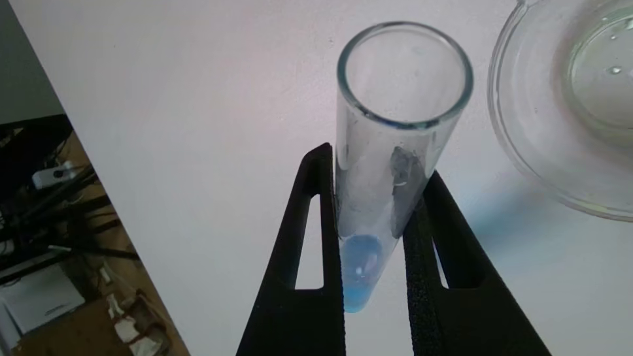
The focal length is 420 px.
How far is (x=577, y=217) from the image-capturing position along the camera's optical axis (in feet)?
0.594

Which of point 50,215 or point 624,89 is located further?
point 50,215

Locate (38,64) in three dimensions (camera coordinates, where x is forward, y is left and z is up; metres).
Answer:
(0.670, 0.436, 0.178)

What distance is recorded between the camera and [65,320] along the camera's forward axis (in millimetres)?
2131

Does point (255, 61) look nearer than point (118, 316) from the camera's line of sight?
Yes

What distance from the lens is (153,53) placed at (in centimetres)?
32.8

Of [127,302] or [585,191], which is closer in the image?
[585,191]

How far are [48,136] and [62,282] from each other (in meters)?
1.095

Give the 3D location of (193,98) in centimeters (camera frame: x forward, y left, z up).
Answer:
(31.4, 9.0, 5.8)

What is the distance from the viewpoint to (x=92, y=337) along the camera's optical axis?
2173mm

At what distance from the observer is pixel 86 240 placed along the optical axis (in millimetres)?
2348

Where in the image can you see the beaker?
(622, 86)

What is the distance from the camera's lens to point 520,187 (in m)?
0.192

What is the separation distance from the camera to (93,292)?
99.26 inches

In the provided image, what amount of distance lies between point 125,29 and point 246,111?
0.459 ft

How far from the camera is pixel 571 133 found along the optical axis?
0.566 feet

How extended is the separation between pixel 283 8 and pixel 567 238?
0.192 meters

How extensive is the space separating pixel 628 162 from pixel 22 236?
54.13 inches
